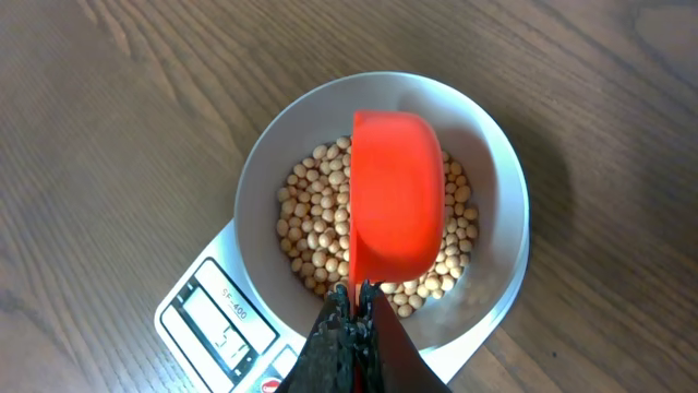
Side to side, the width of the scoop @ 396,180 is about 2.9 cm.
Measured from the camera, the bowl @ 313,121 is 17.2 cm away.
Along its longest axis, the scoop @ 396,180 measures 5.5 cm.
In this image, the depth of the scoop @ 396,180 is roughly 10.8 cm.
